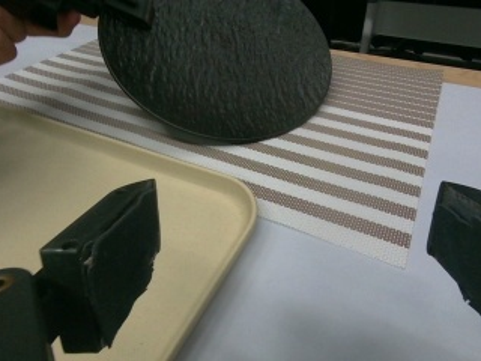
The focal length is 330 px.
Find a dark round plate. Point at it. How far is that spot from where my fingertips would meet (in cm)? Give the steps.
Where the fingertips would meet: pixel (286, 199), depth: about 11.2 cm
Dark round plate: pixel (224, 71), depth: about 28.5 cm
Ahead = object depth - fingertip depth = 28.5 - 11.2 = 17.3 cm
Right of the fingertips: about -4.0 cm
Down from the fingertips: about -10.1 cm
Straight-line distance = sqrt(ahead^2 + right^2 + down^2) = sqrt(17.3^2 + (-4.0)^2 + (-10.1)^2) = 20.4 cm
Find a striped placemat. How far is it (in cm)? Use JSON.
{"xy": [332, 176], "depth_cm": 23.2}
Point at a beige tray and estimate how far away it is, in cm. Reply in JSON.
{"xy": [30, 169], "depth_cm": 24.2}
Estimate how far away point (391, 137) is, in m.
0.266
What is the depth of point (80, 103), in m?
0.321
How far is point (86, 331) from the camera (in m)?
0.065
